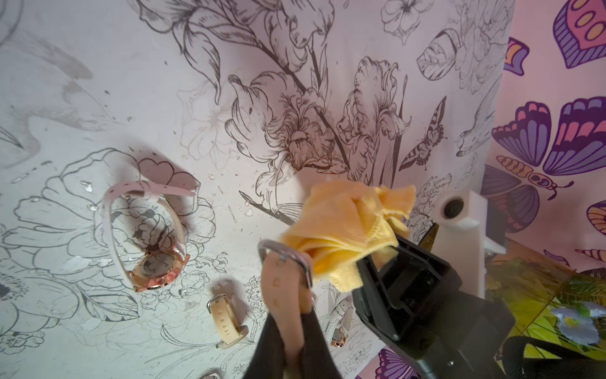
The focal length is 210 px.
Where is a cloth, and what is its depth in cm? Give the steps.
Location: (348, 225)
Endpoints: (317, 279), (375, 187)
Size in the image = √((375 − 317)² + (279 − 187)²) = 109 px
Actual size ≈ 7.2 cm
Depth = focal length × actual size ÷ size in the image = 210 × 7.2 ÷ 109 = 13.9 cm
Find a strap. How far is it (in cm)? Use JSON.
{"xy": [146, 190], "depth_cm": 12.4}
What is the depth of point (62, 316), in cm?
15.2
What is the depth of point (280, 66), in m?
0.152
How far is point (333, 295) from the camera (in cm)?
33.8
